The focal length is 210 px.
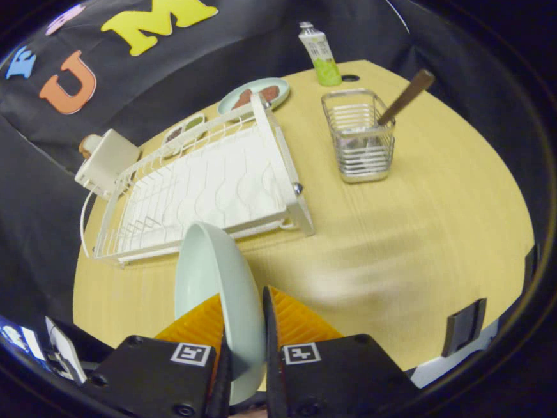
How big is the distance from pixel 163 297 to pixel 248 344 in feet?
0.863

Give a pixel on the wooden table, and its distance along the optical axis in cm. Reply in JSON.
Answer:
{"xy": [411, 242], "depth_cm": 20.1}

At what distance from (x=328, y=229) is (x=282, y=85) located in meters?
0.472

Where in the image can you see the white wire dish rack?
(207,185)

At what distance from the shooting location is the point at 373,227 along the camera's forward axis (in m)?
0.228

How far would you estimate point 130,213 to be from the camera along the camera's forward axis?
408 mm

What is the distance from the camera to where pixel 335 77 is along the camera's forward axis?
0.381 meters

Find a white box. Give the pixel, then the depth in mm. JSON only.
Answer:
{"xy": [108, 160], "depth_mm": 426}

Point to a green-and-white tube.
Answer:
[320,54]

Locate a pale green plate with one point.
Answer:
[213, 280]

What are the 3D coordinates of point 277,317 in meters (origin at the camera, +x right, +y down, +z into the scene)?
(0.002, 0.070, 0.102)

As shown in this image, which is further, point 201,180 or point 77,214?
point 77,214

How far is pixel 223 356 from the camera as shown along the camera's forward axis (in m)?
0.066

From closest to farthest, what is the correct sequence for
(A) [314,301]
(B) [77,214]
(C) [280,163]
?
(C) [280,163] → (A) [314,301] → (B) [77,214]

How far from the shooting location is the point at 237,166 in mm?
357

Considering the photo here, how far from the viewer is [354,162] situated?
0.781ft

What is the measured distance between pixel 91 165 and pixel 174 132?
0.291 meters

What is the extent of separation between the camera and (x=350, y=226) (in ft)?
0.783

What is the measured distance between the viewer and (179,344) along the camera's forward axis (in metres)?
0.061

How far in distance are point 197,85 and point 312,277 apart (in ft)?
2.512

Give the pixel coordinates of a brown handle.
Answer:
[406, 96]

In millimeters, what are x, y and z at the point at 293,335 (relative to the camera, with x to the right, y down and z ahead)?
(10, 72, 83)
